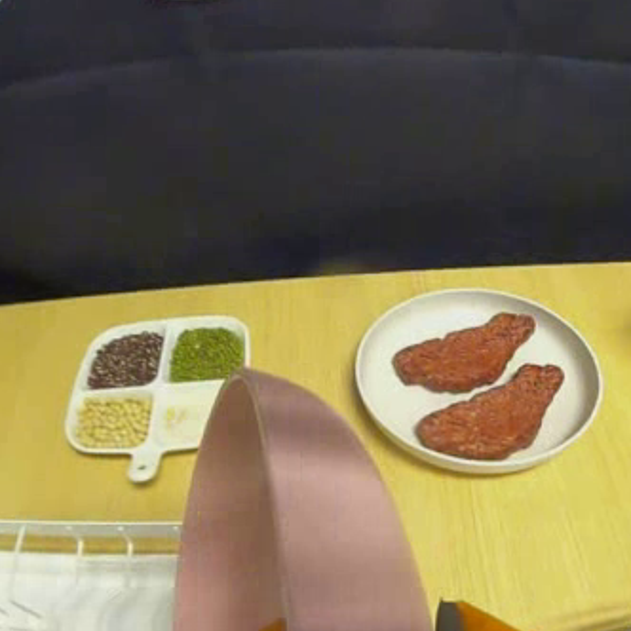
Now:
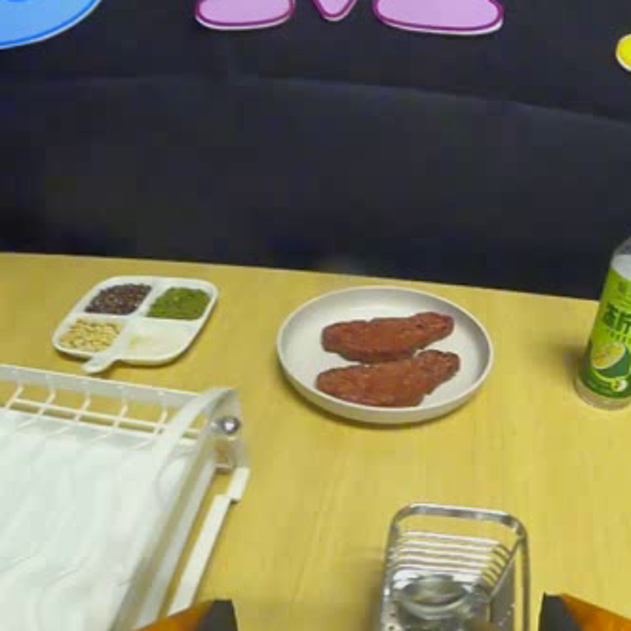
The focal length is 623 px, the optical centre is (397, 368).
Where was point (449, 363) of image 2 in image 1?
[553, 379]
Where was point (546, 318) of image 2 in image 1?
[610, 291]
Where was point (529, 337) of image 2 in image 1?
[605, 320]
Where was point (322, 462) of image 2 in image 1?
[463, 531]
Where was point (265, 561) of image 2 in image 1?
out of view
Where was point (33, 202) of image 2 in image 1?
out of view
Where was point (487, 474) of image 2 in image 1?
out of view
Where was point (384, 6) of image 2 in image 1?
out of view
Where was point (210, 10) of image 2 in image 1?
out of view
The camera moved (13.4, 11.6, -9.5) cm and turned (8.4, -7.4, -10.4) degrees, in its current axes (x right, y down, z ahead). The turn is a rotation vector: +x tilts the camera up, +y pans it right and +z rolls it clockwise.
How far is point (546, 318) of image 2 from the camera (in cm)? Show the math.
Match in image 1: (610, 291)
Lens distortion: too large to triangulate
Estimated depth ≈ 66.2 cm
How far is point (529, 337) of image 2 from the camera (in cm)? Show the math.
Match in image 1: (605, 320)
Lens distortion: too large to triangulate
Estimated depth ≈ 62.7 cm
